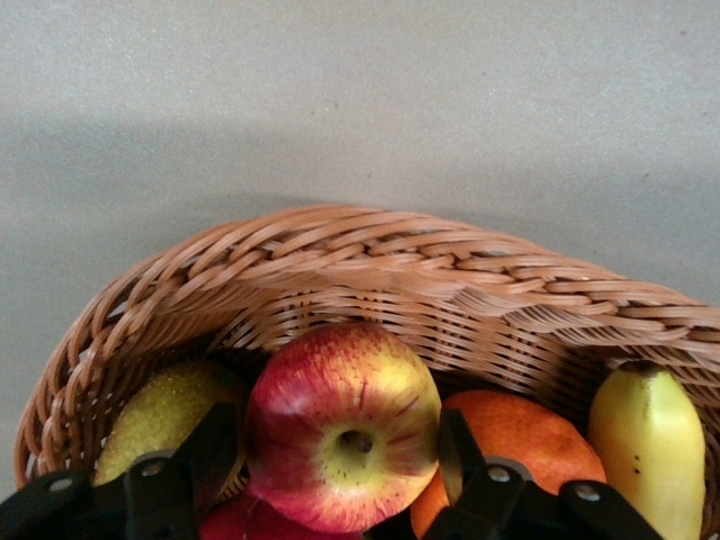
Does the yellow-green pear at (164, 417) sit beyond the 40cm mark from the camera? Answer yes or no.

No.

How far away does point (140, 466) sit from the point where this was shot (cm)? No need to be exact.

11cm.

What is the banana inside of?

A wicker basket

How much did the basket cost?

I can't tell the basket's price from a photo.

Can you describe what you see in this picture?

My black gripper is reaching into a woven basket holding a red and yellow apple, an orange fruit, a banana and a yellow-green fruit, set on a plain grey surface.

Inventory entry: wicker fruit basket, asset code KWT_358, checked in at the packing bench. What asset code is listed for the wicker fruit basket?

The listed asset code is KWT_358.

